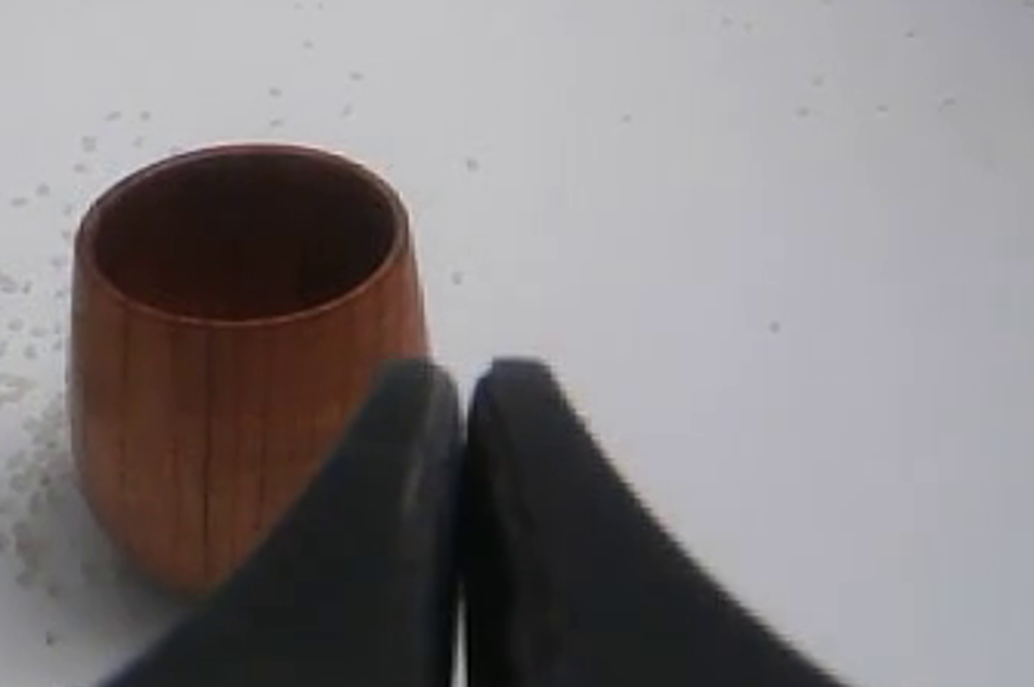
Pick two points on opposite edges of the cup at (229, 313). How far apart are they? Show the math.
True size ≈ 8.7 cm
Edges: (82, 481), (360, 165)
Apparent size = sqrt((360 - 82)^2 + (481 - 165)^2) = 421 px
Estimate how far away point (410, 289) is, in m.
0.32
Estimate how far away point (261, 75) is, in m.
0.51
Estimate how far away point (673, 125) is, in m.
0.49
